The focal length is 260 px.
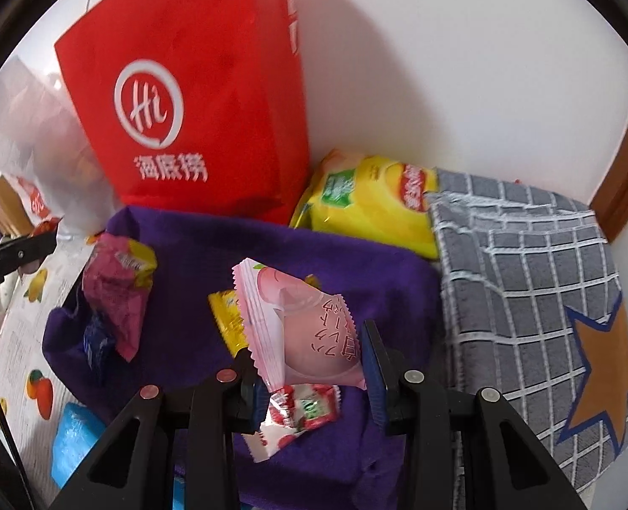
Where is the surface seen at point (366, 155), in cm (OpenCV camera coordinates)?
(5.6, -10.6, 25.9)

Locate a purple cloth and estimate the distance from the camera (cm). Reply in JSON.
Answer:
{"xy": [197, 252], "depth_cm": 24.2}

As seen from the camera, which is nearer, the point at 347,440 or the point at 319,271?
the point at 347,440

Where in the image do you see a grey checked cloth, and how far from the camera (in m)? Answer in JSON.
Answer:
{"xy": [526, 277], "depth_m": 0.178}

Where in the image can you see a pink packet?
(302, 332)

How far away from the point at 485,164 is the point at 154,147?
1.165 ft

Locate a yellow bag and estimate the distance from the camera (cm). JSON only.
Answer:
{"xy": [370, 202], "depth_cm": 22.5}

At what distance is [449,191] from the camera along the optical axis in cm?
21.2

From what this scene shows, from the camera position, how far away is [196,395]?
0.207 feet

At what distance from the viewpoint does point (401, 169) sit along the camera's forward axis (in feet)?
0.80

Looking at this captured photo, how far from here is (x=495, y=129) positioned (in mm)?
215

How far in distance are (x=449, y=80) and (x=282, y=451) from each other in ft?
1.15

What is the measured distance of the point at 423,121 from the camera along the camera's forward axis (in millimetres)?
236

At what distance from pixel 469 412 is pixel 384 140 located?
0.27 meters

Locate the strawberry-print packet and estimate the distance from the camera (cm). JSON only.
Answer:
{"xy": [298, 416], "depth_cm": 13.8}

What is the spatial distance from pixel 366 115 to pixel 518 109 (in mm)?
179

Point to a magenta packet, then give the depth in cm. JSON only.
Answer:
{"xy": [119, 294], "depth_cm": 16.9}

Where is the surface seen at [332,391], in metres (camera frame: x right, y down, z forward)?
(0.012, 0.091, 0.156)

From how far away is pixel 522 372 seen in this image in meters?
0.13

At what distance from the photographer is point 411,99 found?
219mm

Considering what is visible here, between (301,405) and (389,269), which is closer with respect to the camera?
(301,405)

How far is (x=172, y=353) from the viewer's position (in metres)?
0.18

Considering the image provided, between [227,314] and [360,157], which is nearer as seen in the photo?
[227,314]
